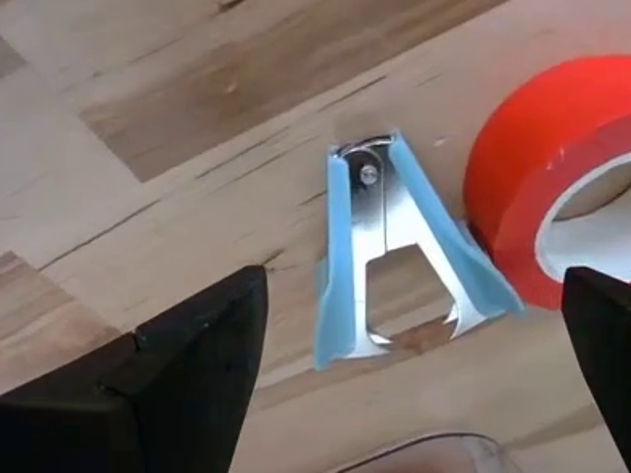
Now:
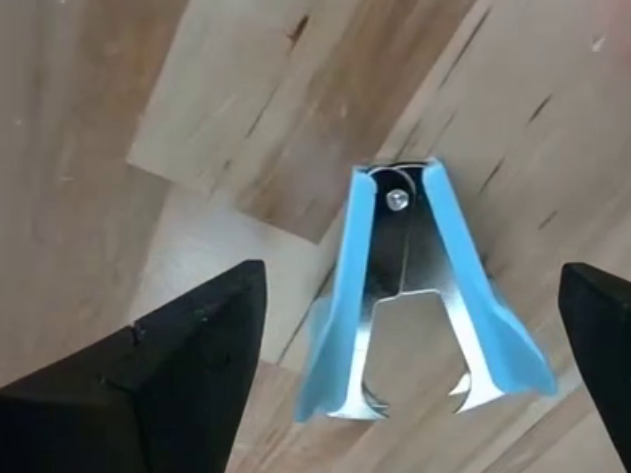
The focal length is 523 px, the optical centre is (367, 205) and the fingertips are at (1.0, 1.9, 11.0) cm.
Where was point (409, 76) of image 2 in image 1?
[304, 89]
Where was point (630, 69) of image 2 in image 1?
[450, 170]
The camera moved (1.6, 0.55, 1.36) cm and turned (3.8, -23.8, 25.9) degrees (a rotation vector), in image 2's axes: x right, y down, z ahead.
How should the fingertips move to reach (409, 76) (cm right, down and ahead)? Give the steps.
In image 1: (304, 89)
Lens distortion: small
Without the rotation = (304, 89) rotated by (-3.8, 23.8, -25.9) degrees = (480, 113)
Disparity in x = 480 − 409 = 71 px
Pixels from centre = 480 − 367 = 113 px
Depth = (focal length × move right − pixels from centre × move ahead) ÷ disparity = (523 × 1.6 − 113 × 1.36) ÷ 71 = (836.8 − 153.68) ÷ 71 = 683.12 ÷ 71 = 9.6 cm
Right of the camera = (x − centre x) × depth ÷ focal length = (409 − 367) × 9.6 ÷ 523 = 0.8 cm
Down from the camera = (y − centre y) × depth ÷ focal length = (76 − 205) × 9.6 ÷ 523 = -2.4 cm
Offset = (right, down, depth) − fingertips = (0.8, -2.4, 9.6) − (1.0, 1.9, 11.0) = (-0.2, -4.3, -1.4) cm
If I closed now, would that point be between the fingertips? no
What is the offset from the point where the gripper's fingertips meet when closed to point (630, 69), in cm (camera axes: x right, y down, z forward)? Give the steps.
In image 1: (450, 170)
Lens distortion: small
Without the rotation = (450, 170) rotated by (-3.8, 23.8, -25.9) degrees = (673, 109)
Disparity in x = 673 − 630 = 43 px
Pixels from centre = 673 − 367 = 306 px
Depth = (focal length × move right − pixels from centre × move ahead) ÷ disparity = (523 × 1.6 − 306 × 1.36) ÷ 43 = (836.8 − 416.16) ÷ 43 = 420.64 ÷ 43 = 9.8 cm
Right of the camera = (x − centre x) × depth ÷ focal length = (630 − 367) × 9.8 ÷ 523 = 4.9 cm
Down from the camera = (y − centre y) × depth ÷ focal length = (69 − 205) × 9.8 ÷ 523 = -2.5 cm
Offset = (right, down, depth) − fingertips = (4.9, -2.5, 9.8) − (1.0, 1.9, 11.0) = (3.9, -4.4, -1.2) cm
If I closed now, would that point be between the fingertips? no
